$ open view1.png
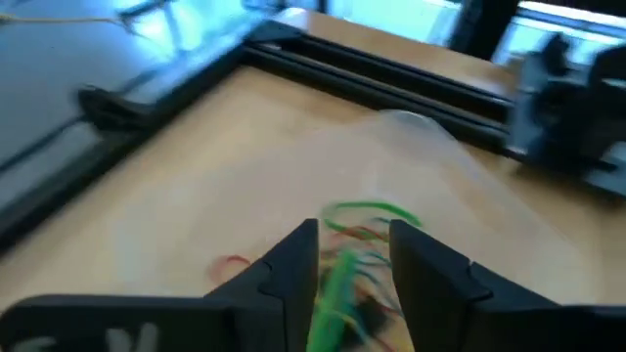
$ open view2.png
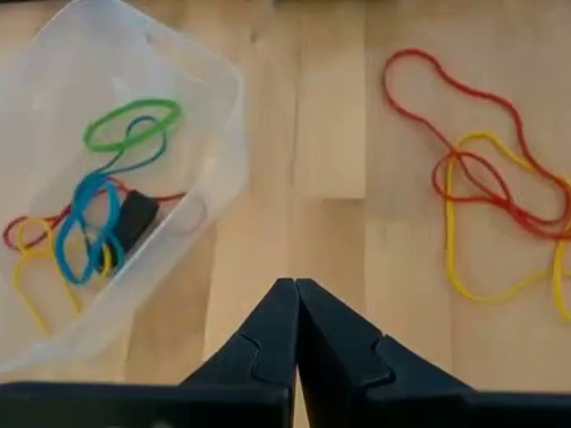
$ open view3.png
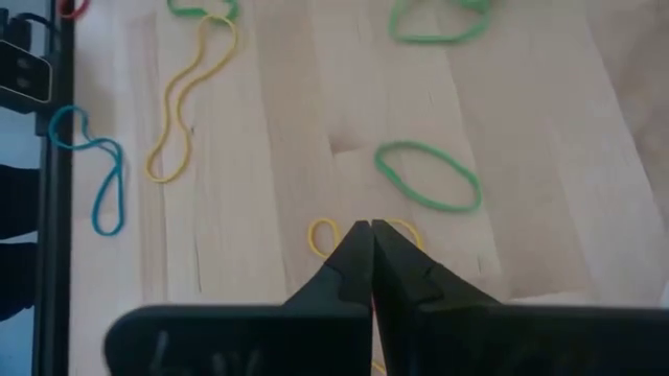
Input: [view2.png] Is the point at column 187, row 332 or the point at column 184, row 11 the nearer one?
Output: point at column 187, row 332
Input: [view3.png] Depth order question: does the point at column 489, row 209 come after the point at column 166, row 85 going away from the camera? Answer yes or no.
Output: No.
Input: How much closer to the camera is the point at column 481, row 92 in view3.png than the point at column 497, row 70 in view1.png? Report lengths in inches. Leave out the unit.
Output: 6.4
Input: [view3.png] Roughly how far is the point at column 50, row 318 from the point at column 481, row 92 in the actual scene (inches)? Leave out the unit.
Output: 14.5
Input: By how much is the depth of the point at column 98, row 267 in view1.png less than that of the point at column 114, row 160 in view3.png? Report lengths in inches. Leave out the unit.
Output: 2.8
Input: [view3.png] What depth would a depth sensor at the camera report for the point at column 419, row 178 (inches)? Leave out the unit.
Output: 9.1
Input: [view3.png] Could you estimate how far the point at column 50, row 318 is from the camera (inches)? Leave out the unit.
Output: 10.5
